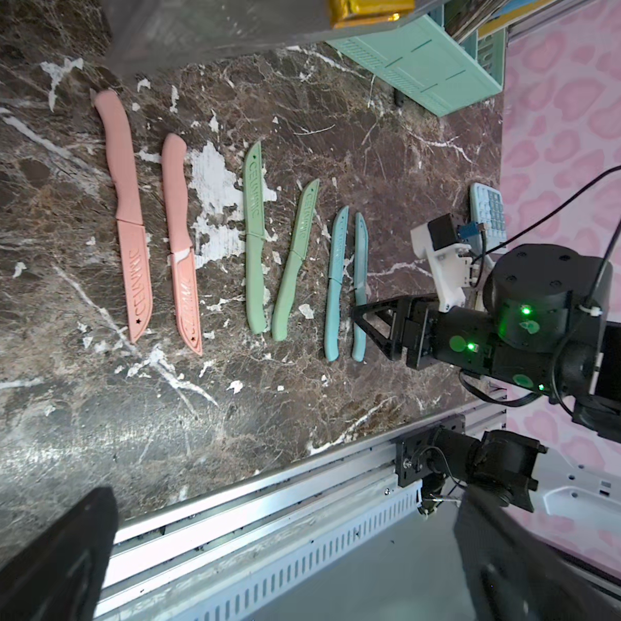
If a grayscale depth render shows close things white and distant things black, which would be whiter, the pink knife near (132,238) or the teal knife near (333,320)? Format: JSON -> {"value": "the pink knife"}
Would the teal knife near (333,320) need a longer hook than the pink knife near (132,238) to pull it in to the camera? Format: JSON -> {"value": "yes"}
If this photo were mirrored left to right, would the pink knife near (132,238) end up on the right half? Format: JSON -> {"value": "yes"}
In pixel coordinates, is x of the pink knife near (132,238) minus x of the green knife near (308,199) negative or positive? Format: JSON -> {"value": "negative"}
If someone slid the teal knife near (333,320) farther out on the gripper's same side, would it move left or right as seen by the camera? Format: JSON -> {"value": "right"}
